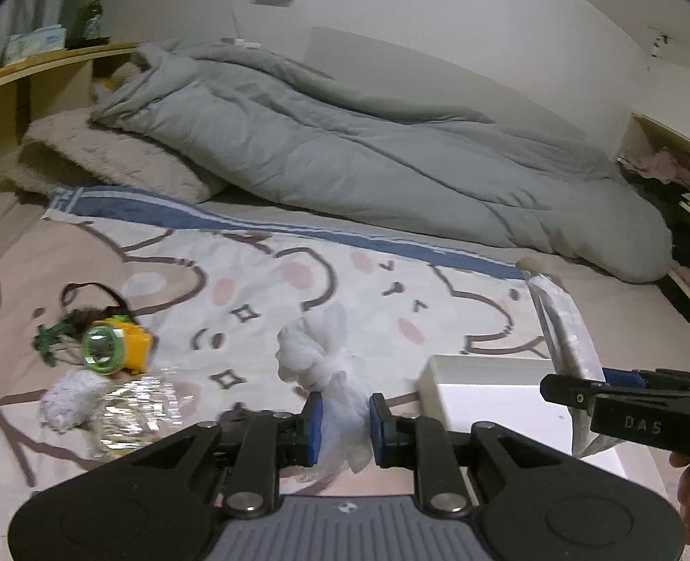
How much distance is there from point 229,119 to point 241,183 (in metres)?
0.14

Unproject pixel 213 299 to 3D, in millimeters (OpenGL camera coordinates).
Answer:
(-169, -22, -421)

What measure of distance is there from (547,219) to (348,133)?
54.1 cm

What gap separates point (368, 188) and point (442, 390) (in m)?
0.44

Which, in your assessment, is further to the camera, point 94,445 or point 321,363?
point 94,445

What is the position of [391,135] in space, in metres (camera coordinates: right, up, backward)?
(0.107, 0.346, -0.761)

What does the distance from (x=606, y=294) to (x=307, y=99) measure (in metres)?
0.94

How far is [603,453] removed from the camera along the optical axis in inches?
13.02

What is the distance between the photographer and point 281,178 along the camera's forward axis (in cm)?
64.4

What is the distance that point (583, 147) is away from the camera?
3.248 feet

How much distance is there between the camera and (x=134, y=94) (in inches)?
17.93

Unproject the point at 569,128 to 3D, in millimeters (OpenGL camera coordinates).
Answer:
(916, 660, -1108)

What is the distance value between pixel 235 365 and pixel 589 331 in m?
0.68

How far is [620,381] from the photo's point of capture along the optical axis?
6.75 inches

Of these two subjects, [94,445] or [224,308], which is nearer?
[94,445]

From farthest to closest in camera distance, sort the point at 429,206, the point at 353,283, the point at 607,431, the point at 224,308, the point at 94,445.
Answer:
the point at 429,206, the point at 353,283, the point at 224,308, the point at 94,445, the point at 607,431

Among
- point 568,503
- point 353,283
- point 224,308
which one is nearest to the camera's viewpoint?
point 568,503

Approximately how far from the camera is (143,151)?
1.705 feet

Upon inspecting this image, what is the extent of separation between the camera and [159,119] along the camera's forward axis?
50.5 cm

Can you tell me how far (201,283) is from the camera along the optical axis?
43.5cm

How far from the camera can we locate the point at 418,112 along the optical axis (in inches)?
36.58

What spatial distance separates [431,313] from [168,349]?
0.36 meters

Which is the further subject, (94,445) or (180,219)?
(180,219)
